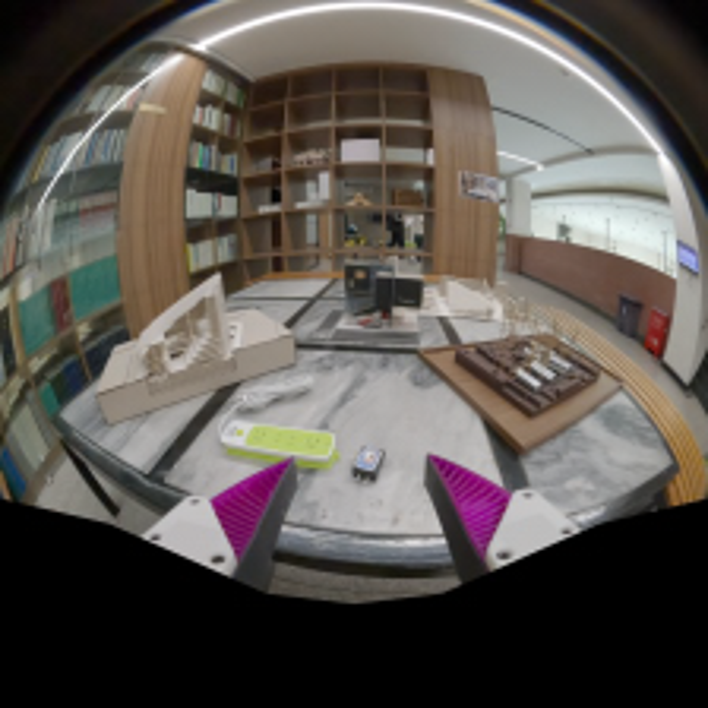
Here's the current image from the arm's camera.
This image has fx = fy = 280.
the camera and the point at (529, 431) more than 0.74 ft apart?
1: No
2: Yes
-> 2: Yes
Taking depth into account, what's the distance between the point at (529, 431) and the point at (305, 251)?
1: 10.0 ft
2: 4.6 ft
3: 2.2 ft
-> 1: 10.0 ft
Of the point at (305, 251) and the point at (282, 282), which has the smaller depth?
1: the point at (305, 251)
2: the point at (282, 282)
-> 2: the point at (282, 282)
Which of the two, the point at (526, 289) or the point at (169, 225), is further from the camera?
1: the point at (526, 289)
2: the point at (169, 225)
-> 1: the point at (526, 289)
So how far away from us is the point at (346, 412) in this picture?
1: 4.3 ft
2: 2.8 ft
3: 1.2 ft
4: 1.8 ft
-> 4: 1.8 ft
